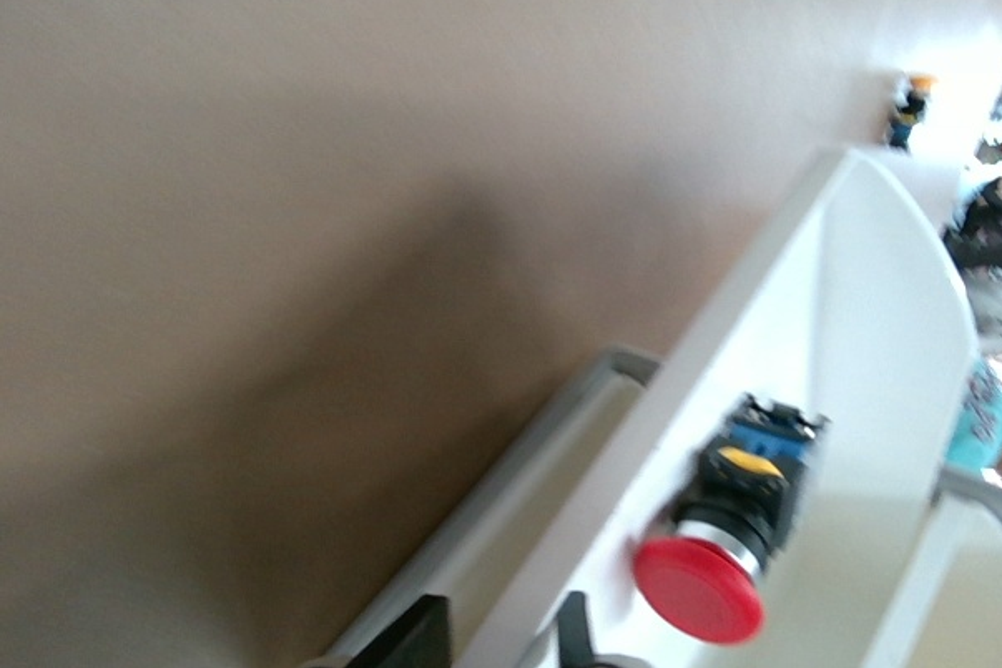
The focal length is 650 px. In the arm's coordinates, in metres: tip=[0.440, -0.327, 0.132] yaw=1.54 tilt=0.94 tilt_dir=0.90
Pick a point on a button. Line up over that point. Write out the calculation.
Button: at (723, 540)
Spot straight below the gripper: (228, 409)
Gap right in the image: about 0.062 m
Gap up in the image: about 0.001 m
Image right, in the arm's axes = (cos(yaw), sin(yaw)) = (cos(1.54), sin(1.54)) = (0.031, 1.000)
Image up, in the arm's axes = (-sin(yaw), cos(yaw)) = (-1.000, 0.031)
Move = gap right * image right + gap up * image up = 0.062 * (0.031, 1.000) + 0.001 * (-1.000, 0.031) = (0.001, 0.062) m
Target = tip + move = (0.440, -0.327) + (0.001, 0.062) = (0.441, -0.265) m
Distance to move = sqrt(0.001^2 + 0.062^2) = 0.062 m
Lined up before the move (within 0.02 m)? 0.062 >= 0.02, so no
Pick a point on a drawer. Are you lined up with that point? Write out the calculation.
Drawer: at (866, 309)
Spot straight below the gripper: (228, 409)
Gap right in the image: about 0.199 m
Gap up in the image: about 0.017 m
Image right, in the arm's axes = (cos(yaw), sin(yaw)) = (cos(1.54), sin(1.54)) = (0.031, 1.000)
Image up, in the arm's axes = (-sin(yaw), cos(yaw)) = (-1.000, 0.031)
Move = gap right * image right + gap up * image up = 0.199 * (0.031, 1.000) + 0.017 * (-1.000, 0.031) = (-0.011, 0.200) m
Target = tip + move = (0.440, -0.327) + (-0.011, 0.200) = (0.429, -0.127) m
Distance to move = sqrt((-0.011)^2 + 0.200^2) = 0.200 m
Lined up (within 0.02 m)? 0.200 >= 0.02, so no
